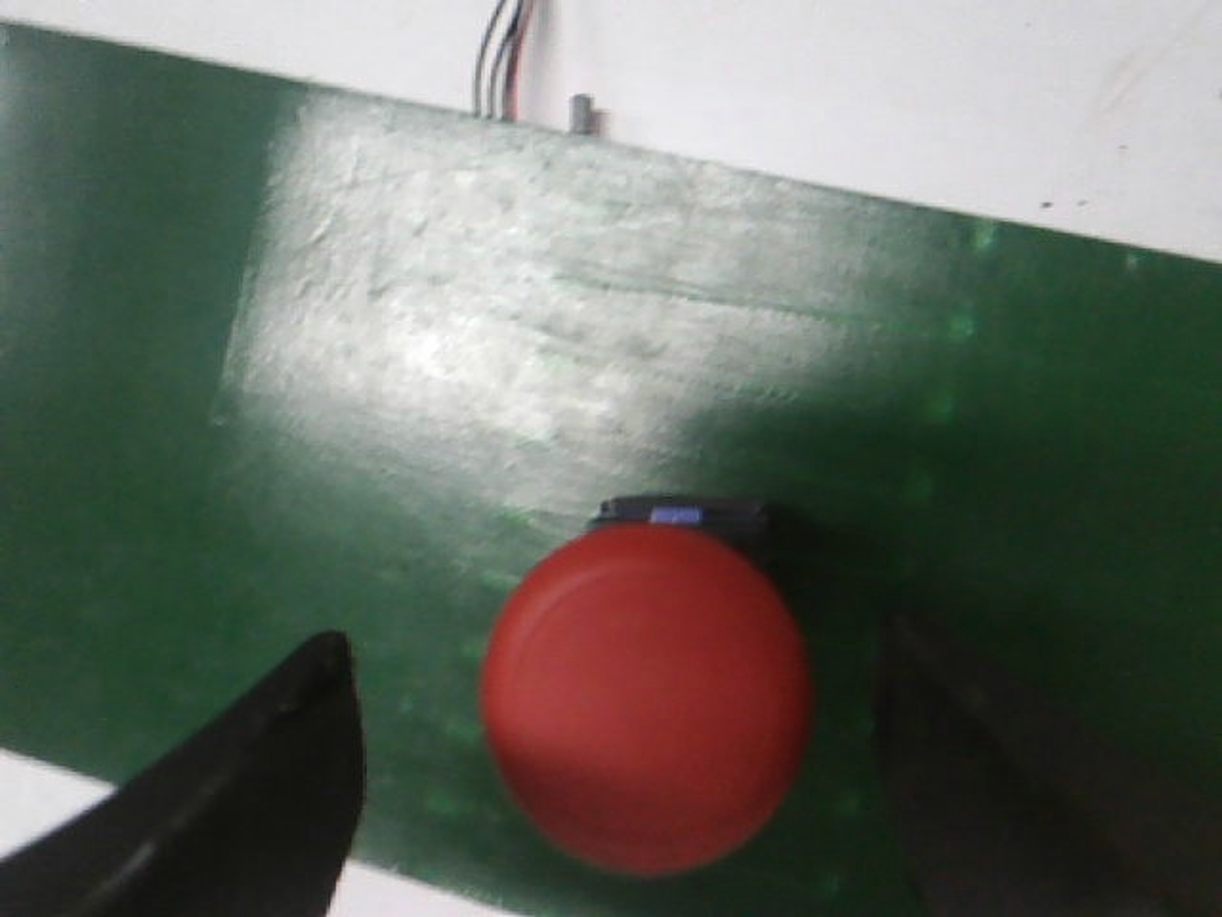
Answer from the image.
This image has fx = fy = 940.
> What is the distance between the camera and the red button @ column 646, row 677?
The red button @ column 646, row 677 lies at roughly 10.3 centimetres from the camera.
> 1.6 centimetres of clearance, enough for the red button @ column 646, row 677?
No
